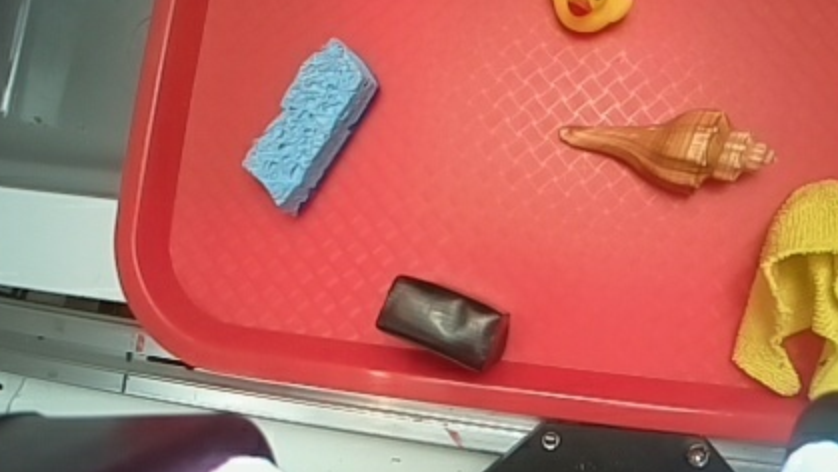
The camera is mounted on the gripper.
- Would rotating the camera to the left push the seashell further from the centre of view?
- yes
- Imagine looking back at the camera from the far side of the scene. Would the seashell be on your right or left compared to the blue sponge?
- left
